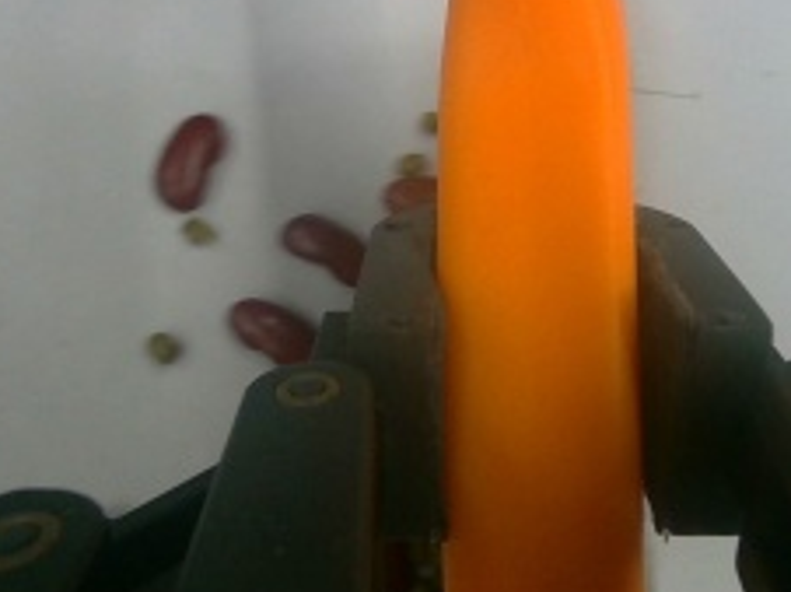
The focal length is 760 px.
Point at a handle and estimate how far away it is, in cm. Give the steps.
Location: (537, 85)
Endpoints: (439, 283), (635, 277)
Size in pixels = √((635 − 439)² + (283 − 277)²) = 196 px
Physical size ≈ 2.1 cm
Depth = focal length × physical size / size in pixels = 760 × 2.1 / 196 = 8.1 cm
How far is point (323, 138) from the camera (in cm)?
14.0
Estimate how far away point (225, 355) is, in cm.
13.0
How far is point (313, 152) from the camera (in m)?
0.139
